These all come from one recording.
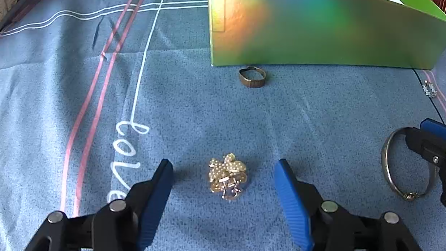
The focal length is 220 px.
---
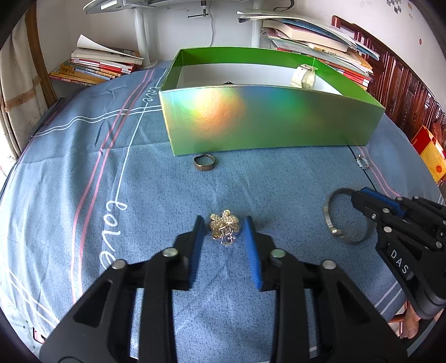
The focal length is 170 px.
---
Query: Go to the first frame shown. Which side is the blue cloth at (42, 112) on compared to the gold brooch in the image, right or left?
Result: Left
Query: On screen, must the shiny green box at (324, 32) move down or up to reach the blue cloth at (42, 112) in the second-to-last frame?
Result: Down
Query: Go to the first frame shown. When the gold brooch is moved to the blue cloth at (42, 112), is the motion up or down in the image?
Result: Up
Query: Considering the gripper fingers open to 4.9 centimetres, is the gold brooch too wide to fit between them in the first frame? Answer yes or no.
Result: No
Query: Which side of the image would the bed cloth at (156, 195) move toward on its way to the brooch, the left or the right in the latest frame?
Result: Right
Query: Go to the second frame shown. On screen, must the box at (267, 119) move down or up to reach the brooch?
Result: Down
